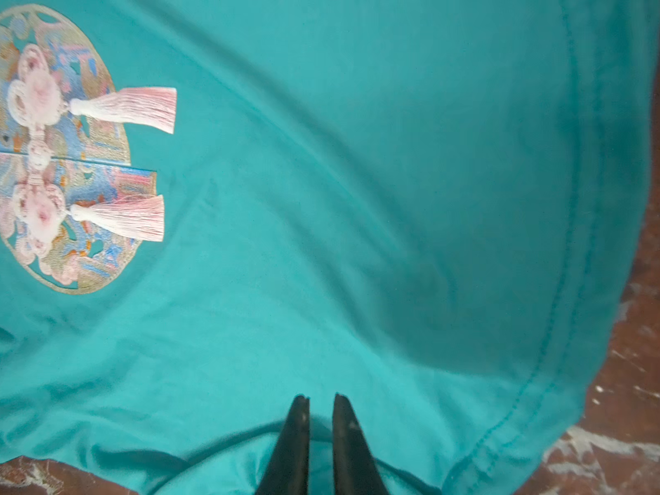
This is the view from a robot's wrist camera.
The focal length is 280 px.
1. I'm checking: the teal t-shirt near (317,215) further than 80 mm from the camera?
Yes
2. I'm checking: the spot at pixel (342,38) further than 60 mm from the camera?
Yes
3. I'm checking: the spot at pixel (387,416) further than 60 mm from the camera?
Yes
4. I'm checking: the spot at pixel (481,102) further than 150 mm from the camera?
No
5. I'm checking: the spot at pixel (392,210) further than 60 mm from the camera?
Yes
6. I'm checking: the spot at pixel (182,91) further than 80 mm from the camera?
Yes
